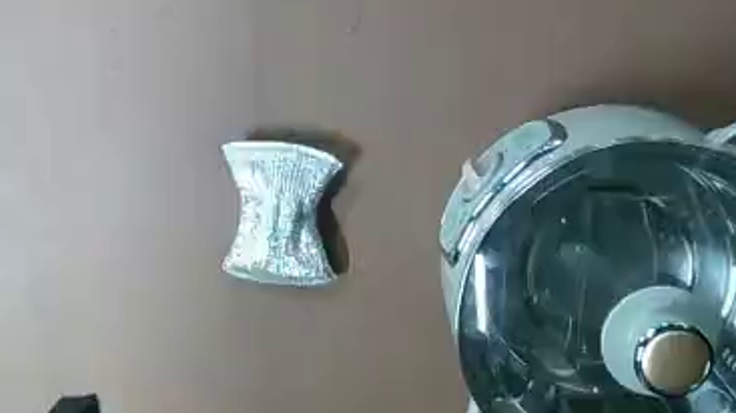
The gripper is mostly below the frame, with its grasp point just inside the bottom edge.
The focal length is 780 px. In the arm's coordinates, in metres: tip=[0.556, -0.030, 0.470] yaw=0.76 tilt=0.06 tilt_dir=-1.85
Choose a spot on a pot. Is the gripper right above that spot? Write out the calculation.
Pot: pixel (640, 319)
Where the gripper would land: (401, 116)
Error right in the picture ≈ 0.143 m
Error up in the picture ≈ -0.098 m
Picture right, in the arm's axes = (cos(yaw), sin(yaw)) = (cos(0.76), sin(0.76)) = (0.725, 0.689)
Picture up, in the arm's axes = (-sin(yaw), cos(yaw)) = (-0.689, 0.725)
Move = error right * picture right + error up * picture up = 0.143 * (0.725, 0.689) + (-0.098) * (-0.689, 0.725) = (0.171, 0.027) m
Target = tip + move = (0.556, -0.030) + (0.171, 0.027) = (0.727, -0.003) m
Distance to move = sqrt(0.171^2 + 0.027^2) = 0.173 m
Lined up (within 0.02 m)? 0.173 >= 0.02, so no
